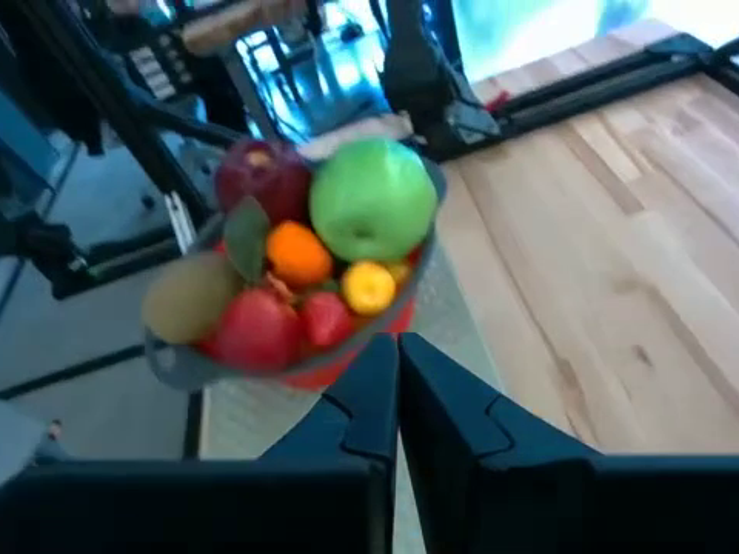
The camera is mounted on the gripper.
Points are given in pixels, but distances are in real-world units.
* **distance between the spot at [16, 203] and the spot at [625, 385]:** 0.80 m
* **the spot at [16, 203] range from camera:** 0.70 m
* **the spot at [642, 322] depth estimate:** 0.47 m
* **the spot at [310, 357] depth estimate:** 0.28 m
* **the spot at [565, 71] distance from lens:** 0.76 m
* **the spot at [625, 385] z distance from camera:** 0.44 m
